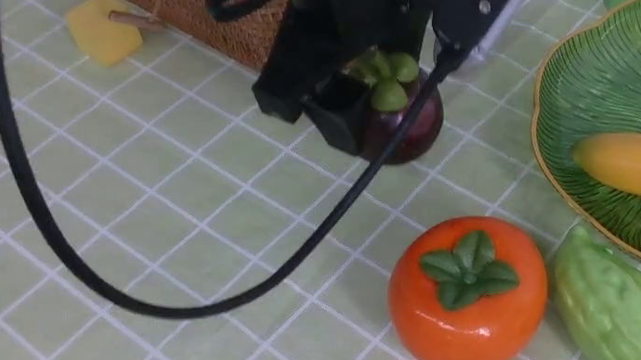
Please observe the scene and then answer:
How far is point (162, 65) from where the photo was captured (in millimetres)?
651

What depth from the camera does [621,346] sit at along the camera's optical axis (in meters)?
0.400

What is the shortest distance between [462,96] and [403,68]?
0.162 metres

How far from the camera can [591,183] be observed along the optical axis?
516 millimetres

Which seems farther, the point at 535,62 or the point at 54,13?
the point at 54,13

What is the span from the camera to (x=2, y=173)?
597 mm

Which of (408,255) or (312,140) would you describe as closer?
(408,255)

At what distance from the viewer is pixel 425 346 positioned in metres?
0.419

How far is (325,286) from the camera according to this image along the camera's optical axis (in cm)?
49.8

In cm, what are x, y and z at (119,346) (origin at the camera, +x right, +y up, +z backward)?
(-11.3, -9.5, -49.3)

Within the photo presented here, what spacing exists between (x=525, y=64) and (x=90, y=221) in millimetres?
316

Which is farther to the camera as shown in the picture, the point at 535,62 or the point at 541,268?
the point at 535,62

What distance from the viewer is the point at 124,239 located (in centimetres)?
54.4

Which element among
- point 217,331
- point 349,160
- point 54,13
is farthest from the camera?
point 54,13

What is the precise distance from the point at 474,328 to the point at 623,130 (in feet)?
0.699

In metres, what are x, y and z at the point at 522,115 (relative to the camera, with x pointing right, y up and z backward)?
(0.138, 0.045, -0.568)

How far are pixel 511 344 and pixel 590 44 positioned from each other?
0.245 metres

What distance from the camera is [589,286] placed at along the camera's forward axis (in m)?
0.422

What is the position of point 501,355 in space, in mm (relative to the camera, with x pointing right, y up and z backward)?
(91, -89, -416)

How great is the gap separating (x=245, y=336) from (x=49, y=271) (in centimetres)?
13.6

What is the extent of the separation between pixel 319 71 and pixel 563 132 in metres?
0.203

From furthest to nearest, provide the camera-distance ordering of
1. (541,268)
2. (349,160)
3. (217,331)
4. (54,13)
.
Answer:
(54,13) > (349,160) > (217,331) > (541,268)

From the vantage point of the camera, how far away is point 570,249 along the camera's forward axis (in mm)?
447
